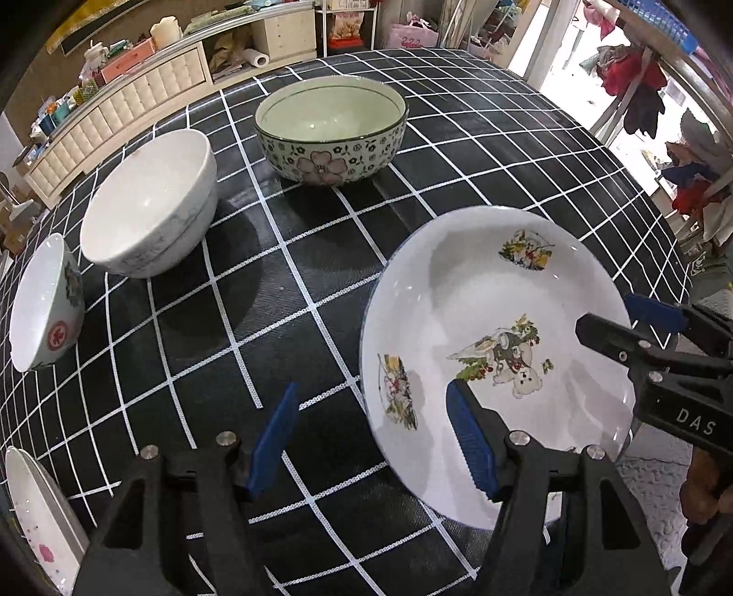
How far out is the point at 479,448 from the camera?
7.4cm

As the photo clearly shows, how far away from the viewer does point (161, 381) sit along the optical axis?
0.428 ft

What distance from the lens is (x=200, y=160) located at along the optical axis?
0.136 meters

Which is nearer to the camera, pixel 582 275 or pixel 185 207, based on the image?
pixel 185 207

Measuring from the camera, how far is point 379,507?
0.383 ft

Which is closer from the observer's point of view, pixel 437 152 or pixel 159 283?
pixel 159 283

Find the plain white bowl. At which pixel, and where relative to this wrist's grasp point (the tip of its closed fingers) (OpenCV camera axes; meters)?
(149, 206), offset (-0.168, -0.111, 0.023)

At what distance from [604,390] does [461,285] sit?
0.120 meters

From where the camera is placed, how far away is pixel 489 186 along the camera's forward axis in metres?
0.198

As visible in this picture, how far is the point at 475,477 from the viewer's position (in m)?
0.073

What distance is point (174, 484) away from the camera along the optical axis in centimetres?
5.6

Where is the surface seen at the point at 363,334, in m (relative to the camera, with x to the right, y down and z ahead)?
(-0.003, 0.011, 0.114)

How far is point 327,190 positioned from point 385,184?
0.042 m

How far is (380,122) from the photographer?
175 mm

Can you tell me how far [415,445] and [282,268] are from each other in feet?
0.395

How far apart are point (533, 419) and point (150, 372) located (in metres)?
0.231

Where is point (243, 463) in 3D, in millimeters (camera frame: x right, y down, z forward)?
(-36, 44, 65)
